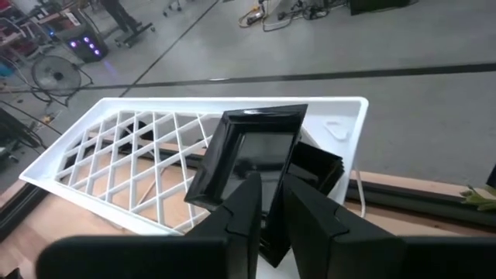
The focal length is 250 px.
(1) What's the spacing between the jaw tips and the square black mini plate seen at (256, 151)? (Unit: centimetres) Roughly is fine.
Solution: Approximately 3 centimetres.
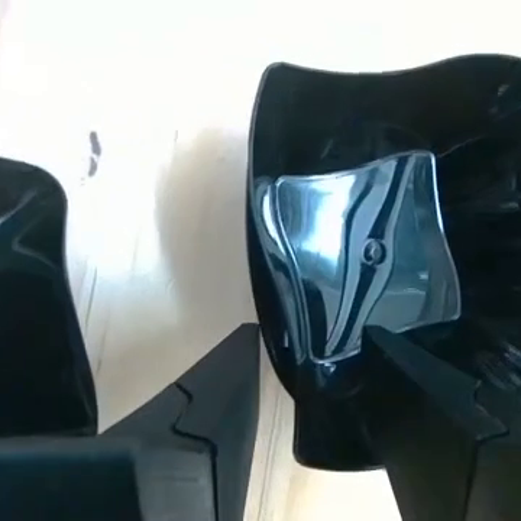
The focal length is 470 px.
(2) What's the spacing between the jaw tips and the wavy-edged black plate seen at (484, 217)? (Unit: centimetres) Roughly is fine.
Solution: Approximately 5 centimetres.
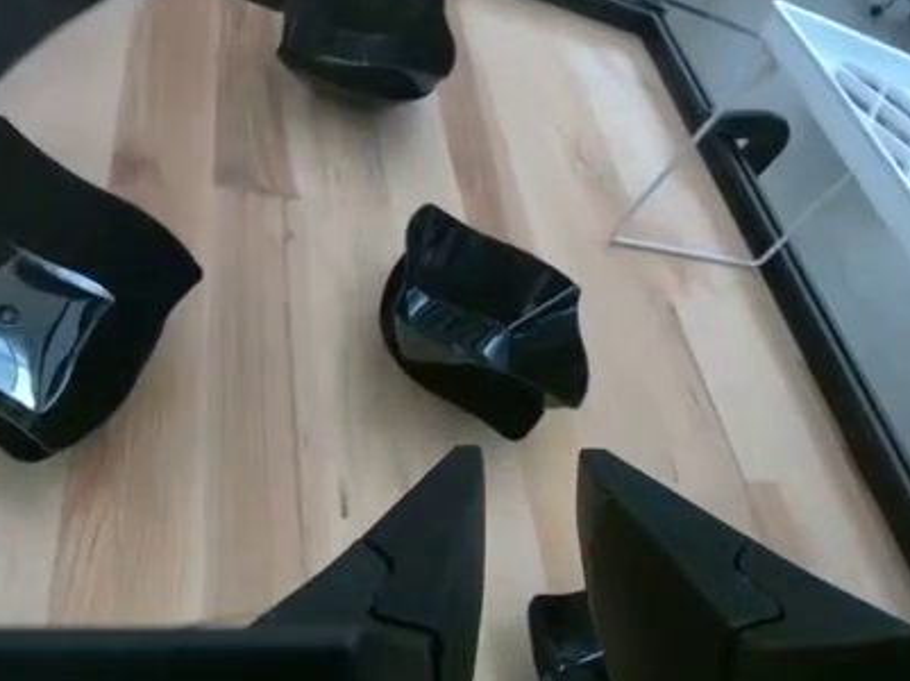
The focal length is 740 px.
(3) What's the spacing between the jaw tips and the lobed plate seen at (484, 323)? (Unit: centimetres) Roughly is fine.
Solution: Approximately 23 centimetres.
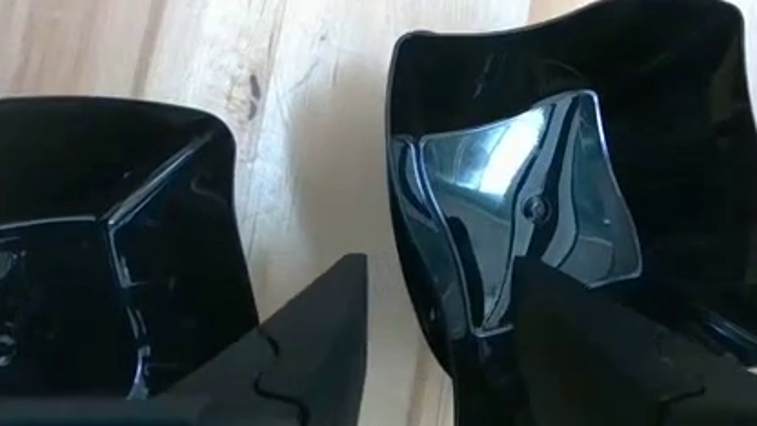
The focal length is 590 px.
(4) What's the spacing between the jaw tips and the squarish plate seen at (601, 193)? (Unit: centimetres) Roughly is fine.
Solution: Approximately 5 centimetres.
